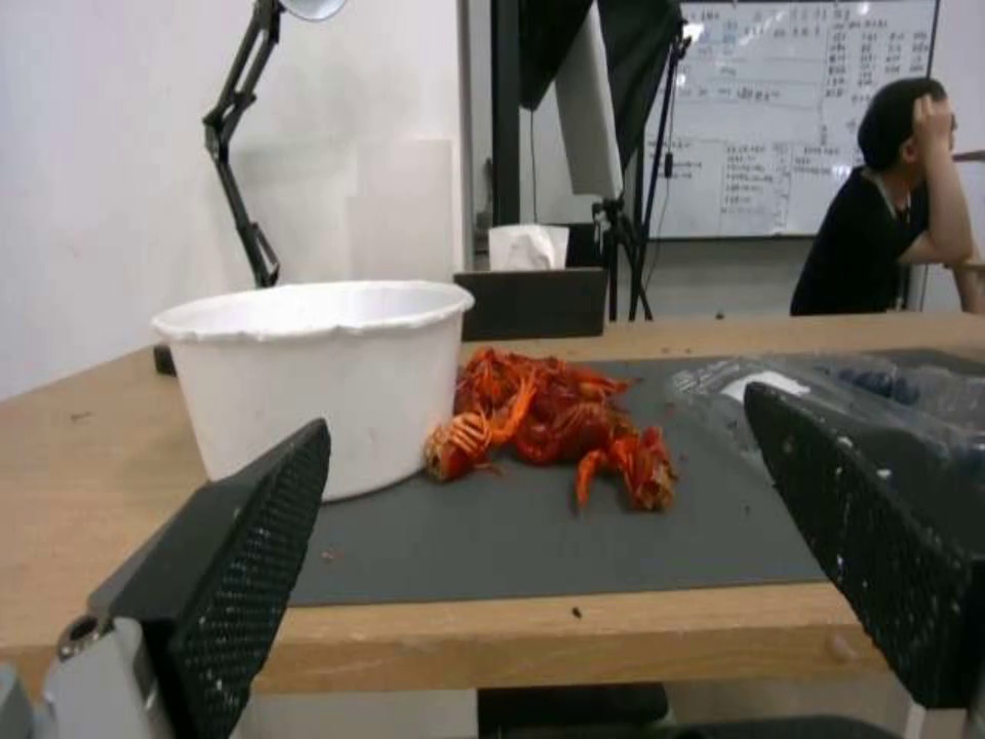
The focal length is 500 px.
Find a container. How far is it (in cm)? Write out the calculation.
Position in the image: (360, 355)
Edges: (184, 398), (454, 385)
Size in the image = √((454 − 184)² + (398 − 385)²) = 270 px
Physical size ≈ 17.9 cm
Depth = focal length × physical size ÷ size in the image = 500 × 17.9 ÷ 270 = 33.1 cm
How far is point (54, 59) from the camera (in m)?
0.780
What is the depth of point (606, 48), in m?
1.300
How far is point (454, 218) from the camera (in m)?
0.837
